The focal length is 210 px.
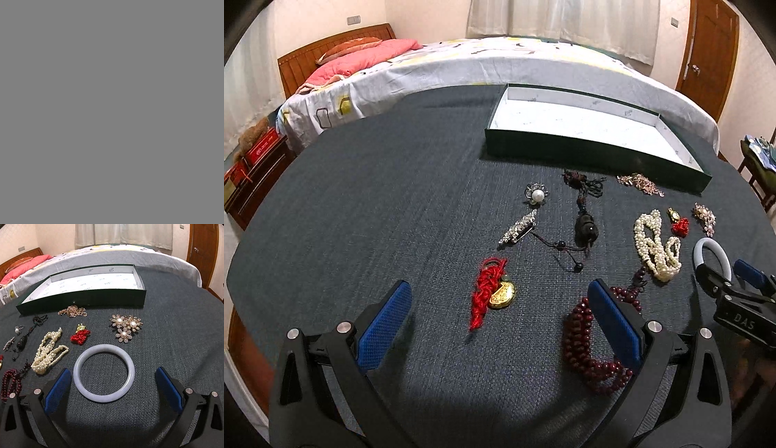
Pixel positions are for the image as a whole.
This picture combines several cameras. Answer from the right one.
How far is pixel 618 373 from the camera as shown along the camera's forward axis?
0.098 metres

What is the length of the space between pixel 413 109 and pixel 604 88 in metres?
0.486

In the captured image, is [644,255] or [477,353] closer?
[477,353]

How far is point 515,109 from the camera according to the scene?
32.9 centimetres

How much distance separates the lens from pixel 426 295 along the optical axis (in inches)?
5.48

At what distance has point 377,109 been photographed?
0.566 m

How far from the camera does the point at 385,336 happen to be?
74mm

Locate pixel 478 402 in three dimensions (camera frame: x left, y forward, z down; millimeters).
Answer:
(13, 94, 109)

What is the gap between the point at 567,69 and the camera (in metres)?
0.438

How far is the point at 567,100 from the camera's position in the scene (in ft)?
1.123

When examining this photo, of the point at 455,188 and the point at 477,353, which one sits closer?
the point at 477,353

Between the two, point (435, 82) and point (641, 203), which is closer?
point (641, 203)

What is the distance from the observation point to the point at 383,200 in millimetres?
198

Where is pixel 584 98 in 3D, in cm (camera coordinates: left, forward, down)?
(-16.1, 33.2, -23.7)

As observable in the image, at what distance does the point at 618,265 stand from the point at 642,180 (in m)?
0.124

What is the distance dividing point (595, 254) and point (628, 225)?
0.054m

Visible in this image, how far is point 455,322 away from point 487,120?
0.284 m
